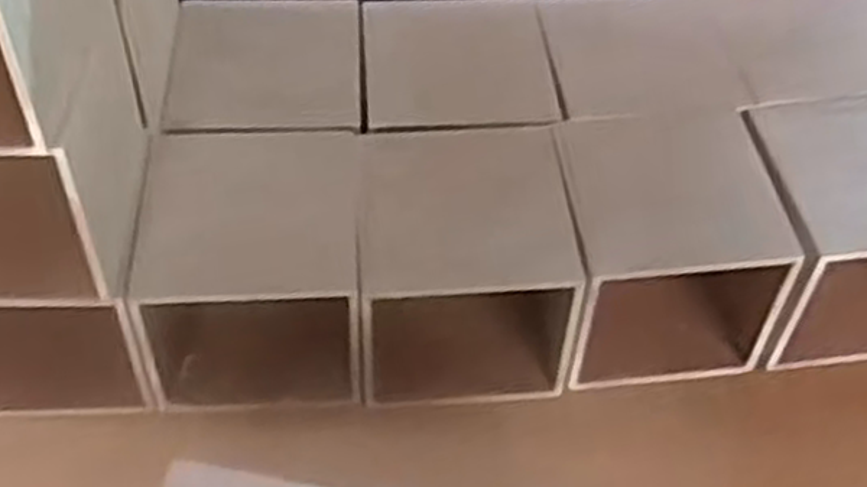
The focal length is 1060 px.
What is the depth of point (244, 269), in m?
0.541
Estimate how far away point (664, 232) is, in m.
0.562
